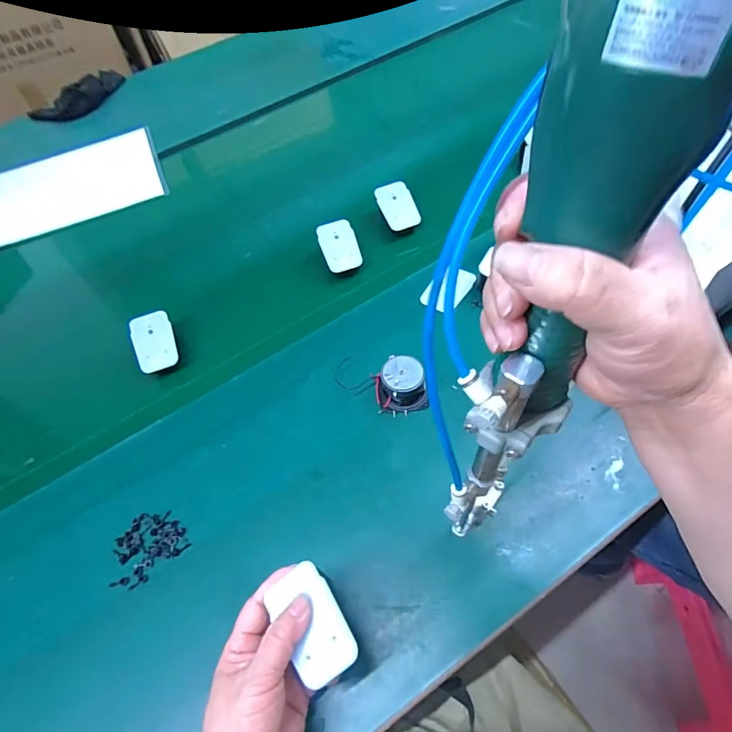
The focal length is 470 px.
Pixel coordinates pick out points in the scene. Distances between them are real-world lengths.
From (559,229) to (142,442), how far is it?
0.46 meters

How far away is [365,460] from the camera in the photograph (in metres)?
0.46

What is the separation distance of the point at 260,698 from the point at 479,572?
19.7 centimetres

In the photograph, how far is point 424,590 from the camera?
0.39m

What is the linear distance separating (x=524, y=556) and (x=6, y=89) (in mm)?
1455

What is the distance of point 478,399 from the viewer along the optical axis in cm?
18.2

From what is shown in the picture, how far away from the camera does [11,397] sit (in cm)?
110.8

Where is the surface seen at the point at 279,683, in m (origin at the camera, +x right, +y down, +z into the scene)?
(-0.054, 0.197, 0.289)

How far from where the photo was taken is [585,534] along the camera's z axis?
398 millimetres

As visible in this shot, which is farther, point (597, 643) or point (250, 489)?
point (597, 643)

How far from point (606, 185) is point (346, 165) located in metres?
0.64

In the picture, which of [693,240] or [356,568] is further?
[693,240]

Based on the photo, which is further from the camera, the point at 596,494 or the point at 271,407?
the point at 271,407

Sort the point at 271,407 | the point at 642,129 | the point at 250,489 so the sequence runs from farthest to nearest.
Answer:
the point at 271,407
the point at 250,489
the point at 642,129

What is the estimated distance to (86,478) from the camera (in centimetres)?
46.0

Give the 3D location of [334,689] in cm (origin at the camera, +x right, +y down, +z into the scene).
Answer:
(-2.4, 24.8, 35.6)

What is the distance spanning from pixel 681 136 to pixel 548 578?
1.177ft

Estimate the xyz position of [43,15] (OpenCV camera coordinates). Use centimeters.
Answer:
(-72.1, -78.5, 104.2)

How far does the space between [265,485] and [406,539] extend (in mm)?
144

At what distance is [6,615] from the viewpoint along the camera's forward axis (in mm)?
434

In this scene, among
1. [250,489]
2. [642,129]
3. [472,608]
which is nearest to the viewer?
[642,129]

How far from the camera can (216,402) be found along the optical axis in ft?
1.64

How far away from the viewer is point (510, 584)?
1.271 feet
